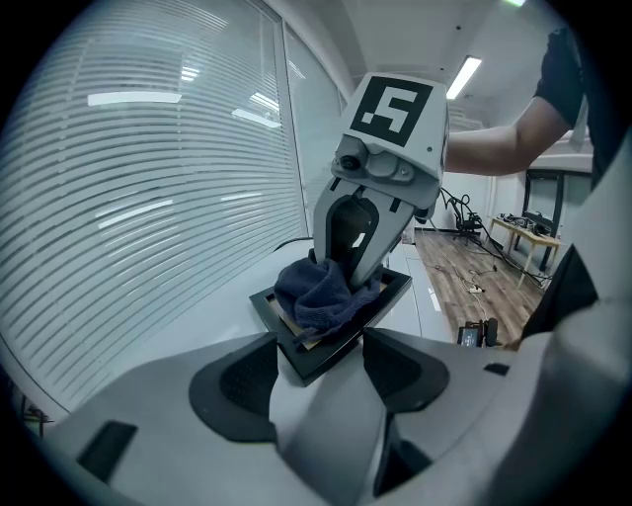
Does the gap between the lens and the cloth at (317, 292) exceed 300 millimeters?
No
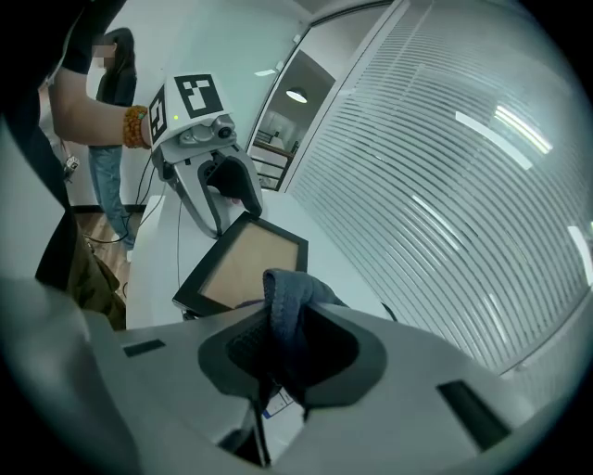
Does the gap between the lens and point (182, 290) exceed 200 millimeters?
No
